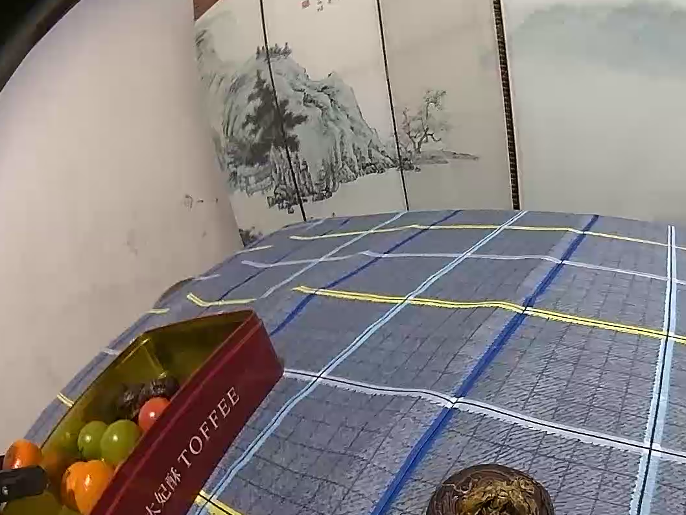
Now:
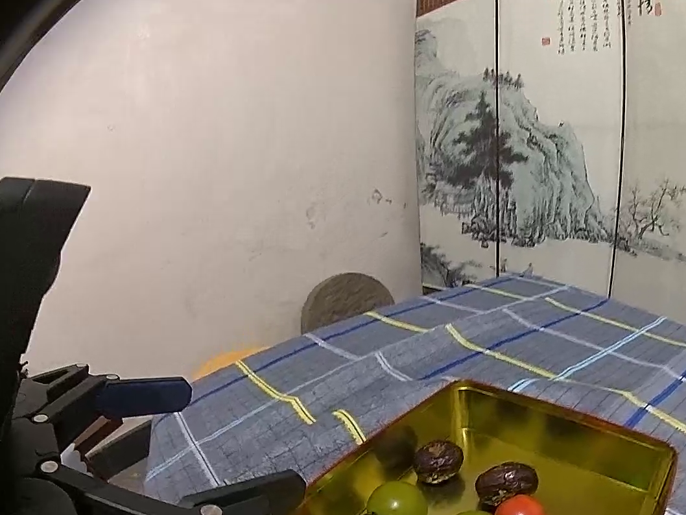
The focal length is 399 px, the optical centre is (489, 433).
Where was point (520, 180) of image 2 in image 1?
[306, 139]
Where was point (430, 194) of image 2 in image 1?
[234, 181]
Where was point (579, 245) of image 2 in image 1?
[370, 179]
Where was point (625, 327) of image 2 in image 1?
[353, 234]
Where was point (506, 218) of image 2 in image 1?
[302, 178]
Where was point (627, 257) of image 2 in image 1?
[413, 174]
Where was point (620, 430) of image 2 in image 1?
[227, 317]
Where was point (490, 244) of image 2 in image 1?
[295, 208]
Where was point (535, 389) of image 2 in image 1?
hidden
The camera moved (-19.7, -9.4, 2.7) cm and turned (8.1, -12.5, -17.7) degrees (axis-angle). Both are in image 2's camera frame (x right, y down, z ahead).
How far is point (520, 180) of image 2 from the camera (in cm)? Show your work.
Same point in image 1: (306, 139)
Lens distortion: too large to triangulate
Depth by eye ~ 122.1 cm
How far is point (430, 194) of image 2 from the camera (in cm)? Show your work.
Same point in image 1: (234, 181)
Lens distortion: too large to triangulate
Depth by eye ~ 154.5 cm
